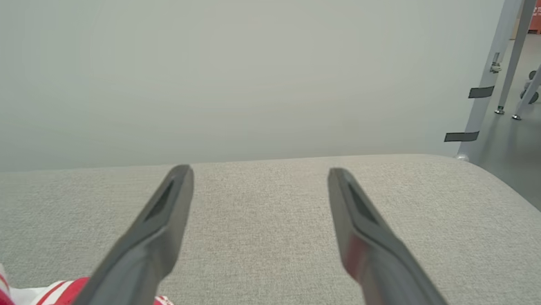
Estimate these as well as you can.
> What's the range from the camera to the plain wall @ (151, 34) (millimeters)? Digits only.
561
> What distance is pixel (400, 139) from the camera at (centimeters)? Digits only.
69.1
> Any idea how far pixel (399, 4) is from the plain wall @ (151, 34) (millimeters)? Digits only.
416
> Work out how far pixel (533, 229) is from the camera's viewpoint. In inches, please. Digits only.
13.8
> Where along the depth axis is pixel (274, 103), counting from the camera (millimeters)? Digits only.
637
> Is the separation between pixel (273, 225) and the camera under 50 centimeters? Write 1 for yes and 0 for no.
1
